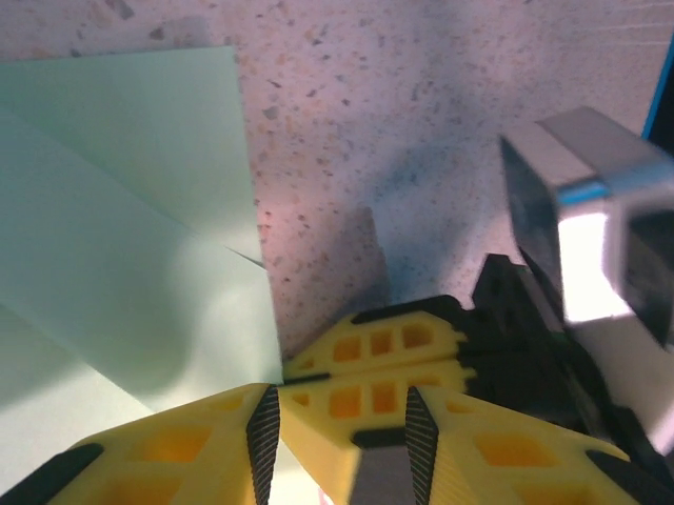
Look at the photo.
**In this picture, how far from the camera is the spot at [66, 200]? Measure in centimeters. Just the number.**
8.1

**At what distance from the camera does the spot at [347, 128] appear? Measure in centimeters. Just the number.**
12.9

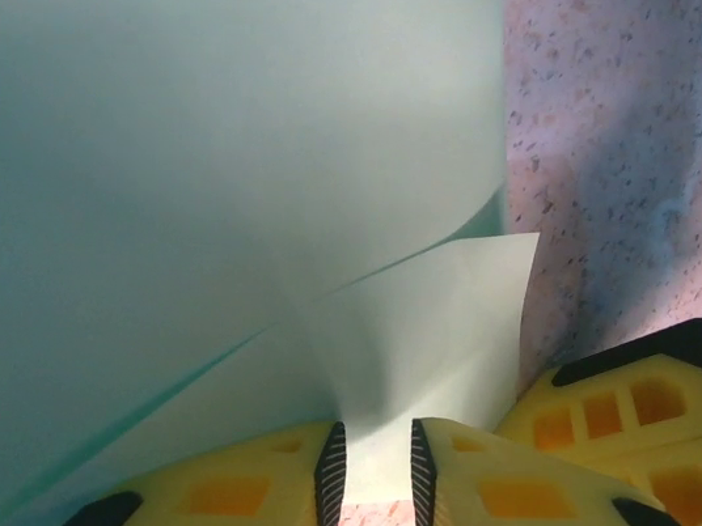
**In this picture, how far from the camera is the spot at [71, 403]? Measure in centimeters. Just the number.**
6.5

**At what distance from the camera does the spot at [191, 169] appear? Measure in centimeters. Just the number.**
6.3

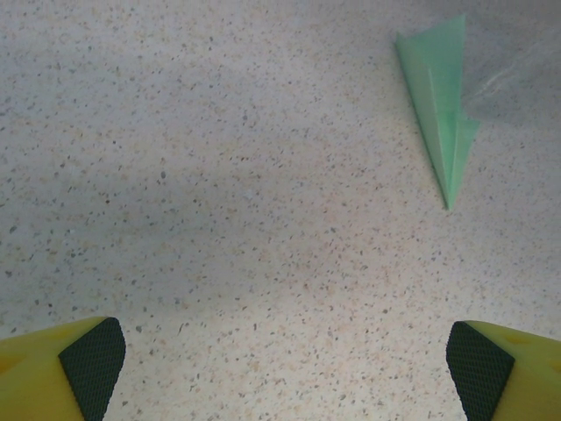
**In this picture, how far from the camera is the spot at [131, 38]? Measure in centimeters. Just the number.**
27.8

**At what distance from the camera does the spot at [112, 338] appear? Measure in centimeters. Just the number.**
8.7

